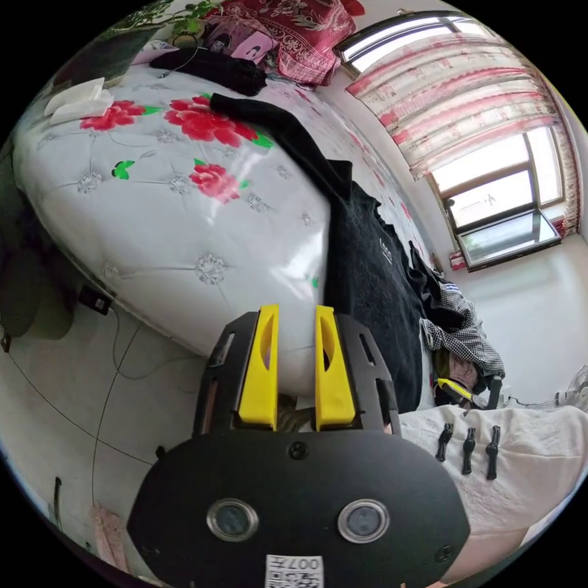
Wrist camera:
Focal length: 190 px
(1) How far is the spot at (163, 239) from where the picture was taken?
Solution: about 16.5 cm
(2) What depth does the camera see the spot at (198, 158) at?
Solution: about 21.9 cm
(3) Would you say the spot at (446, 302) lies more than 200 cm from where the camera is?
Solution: no
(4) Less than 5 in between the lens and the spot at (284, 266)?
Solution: no
